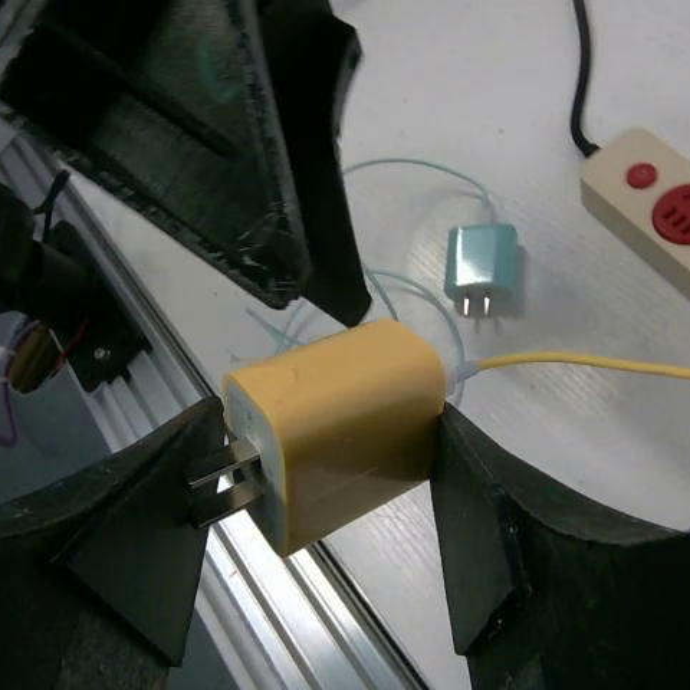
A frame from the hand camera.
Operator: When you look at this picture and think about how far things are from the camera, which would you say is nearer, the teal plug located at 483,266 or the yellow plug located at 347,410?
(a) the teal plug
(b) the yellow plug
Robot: b
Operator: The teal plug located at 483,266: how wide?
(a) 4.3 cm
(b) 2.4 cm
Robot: a
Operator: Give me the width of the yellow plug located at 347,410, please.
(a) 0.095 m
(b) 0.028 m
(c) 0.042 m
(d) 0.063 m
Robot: c
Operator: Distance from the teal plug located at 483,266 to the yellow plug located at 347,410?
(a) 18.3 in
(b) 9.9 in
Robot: b
